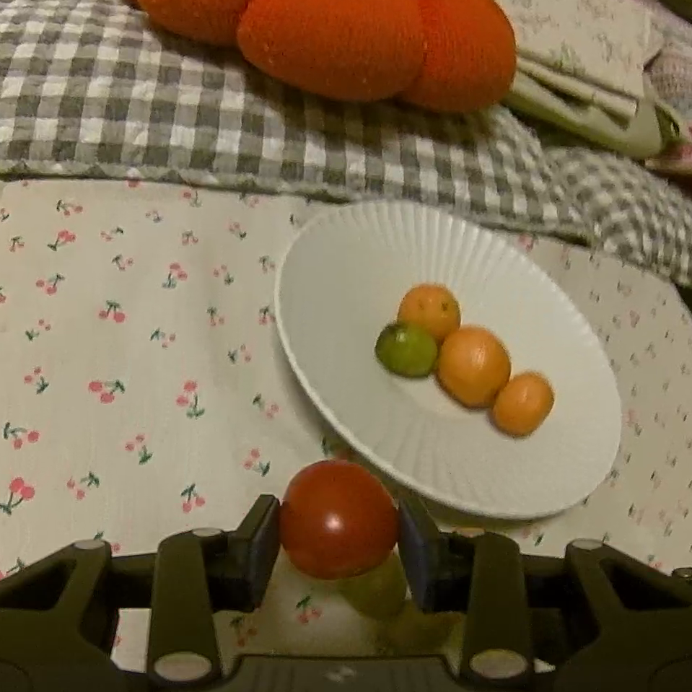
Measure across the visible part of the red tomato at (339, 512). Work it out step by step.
Real size ≈ 3.4 cm
Opposite edges: (339, 460), (339, 579)
Size in pixels = 579 - 460 = 119 px
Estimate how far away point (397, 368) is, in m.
0.28
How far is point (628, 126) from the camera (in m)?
0.53
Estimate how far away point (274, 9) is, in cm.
27.8
